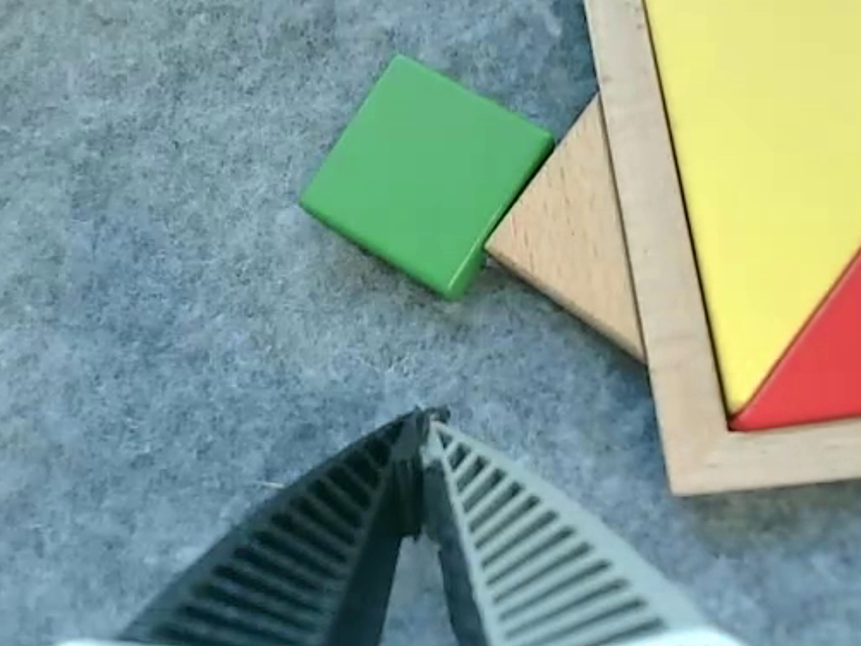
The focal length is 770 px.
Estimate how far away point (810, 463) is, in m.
0.12
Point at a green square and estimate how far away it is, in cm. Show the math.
Pixel: (430, 164)
Endpoints: (377, 254), (473, 95)
Apparent span = sqrt((473 - 377)**2 + (254 - 95)**2) = 186 px
True span ~ 3.4 cm
Distance = focal length * true span / apparent span = 770 * 3.4 / 186 = 14.1 cm
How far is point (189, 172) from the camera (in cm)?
16.7
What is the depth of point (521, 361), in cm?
14.1
